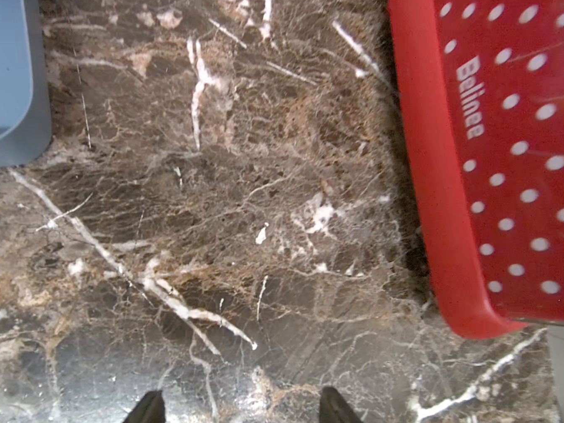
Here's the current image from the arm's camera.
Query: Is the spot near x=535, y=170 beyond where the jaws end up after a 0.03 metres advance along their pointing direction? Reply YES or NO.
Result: YES.
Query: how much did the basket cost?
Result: I can't tell its price from the photo.
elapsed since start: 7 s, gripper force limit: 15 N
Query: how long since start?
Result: 7 s
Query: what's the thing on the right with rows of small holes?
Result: It's a red plastic basket or tray.
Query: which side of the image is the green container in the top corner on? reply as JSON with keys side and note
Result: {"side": "left", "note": "the container in the top corner is blue-grey, not green"}
